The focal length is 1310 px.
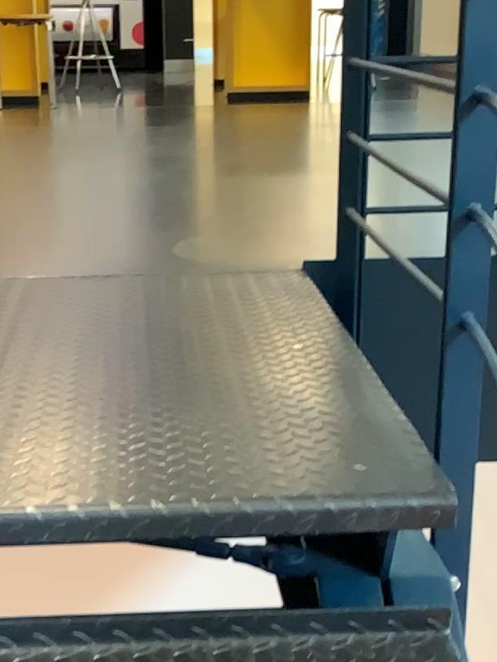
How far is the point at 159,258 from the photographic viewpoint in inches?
110

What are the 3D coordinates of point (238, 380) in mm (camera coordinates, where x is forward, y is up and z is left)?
(1882, -72, 14)

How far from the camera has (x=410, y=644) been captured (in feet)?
4.64

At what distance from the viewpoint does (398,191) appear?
128 inches

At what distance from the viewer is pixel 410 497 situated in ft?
4.74

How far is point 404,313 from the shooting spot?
275 centimetres

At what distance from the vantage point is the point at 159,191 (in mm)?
3723

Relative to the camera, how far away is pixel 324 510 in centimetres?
141

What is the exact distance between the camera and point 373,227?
3103mm

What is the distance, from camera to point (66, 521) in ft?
4.41
